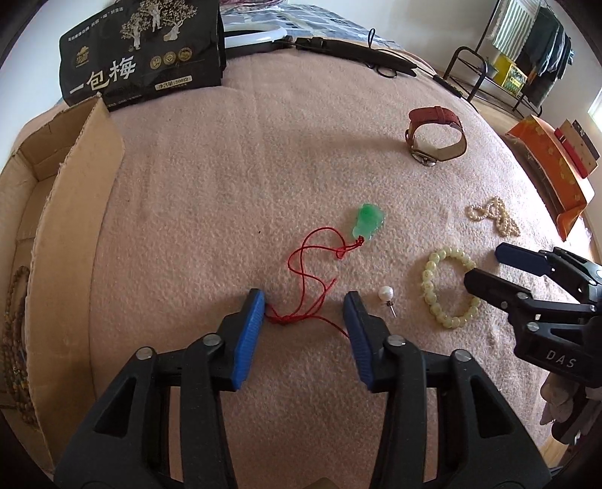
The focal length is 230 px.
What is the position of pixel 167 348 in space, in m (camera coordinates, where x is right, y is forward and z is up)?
(-0.072, 0.099, -0.060)

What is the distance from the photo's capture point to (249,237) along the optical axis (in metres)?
0.135

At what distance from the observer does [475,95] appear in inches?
48.85

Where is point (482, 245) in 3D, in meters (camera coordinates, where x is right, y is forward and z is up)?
(0.155, 0.154, -0.007)

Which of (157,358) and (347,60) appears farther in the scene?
(347,60)

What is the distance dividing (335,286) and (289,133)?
0.130m

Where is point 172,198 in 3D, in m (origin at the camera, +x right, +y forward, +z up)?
(-0.089, 0.141, 0.027)

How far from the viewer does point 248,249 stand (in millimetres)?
131

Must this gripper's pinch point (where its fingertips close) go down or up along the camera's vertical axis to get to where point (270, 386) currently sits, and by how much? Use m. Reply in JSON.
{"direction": "down", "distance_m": 0.041}

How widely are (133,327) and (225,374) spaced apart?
0.081 meters

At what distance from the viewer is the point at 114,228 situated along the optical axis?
0.125 meters

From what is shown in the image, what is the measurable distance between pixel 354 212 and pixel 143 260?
0.460ft

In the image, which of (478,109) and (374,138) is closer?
(374,138)

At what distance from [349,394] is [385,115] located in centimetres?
25.4

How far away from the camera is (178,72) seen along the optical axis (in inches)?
7.31

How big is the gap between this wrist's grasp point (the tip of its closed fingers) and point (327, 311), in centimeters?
1.8

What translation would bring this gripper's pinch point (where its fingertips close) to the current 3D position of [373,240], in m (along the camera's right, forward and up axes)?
(0.046, 0.013, 0.033)

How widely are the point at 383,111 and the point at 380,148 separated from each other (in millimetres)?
74

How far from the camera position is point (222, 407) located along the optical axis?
90 mm

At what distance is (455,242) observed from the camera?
152mm

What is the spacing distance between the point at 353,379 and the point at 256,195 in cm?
12.6

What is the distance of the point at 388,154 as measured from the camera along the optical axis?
184 millimetres

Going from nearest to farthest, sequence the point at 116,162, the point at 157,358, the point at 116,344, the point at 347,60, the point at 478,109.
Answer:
1. the point at 157,358
2. the point at 116,344
3. the point at 116,162
4. the point at 347,60
5. the point at 478,109

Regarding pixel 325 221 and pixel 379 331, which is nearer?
pixel 379 331

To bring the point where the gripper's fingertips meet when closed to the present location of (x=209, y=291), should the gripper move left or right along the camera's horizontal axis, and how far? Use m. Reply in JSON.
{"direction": "left", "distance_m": 0.050}

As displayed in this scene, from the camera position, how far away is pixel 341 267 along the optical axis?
13.3cm

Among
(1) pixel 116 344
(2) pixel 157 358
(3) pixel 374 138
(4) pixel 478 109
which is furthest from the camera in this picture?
(4) pixel 478 109
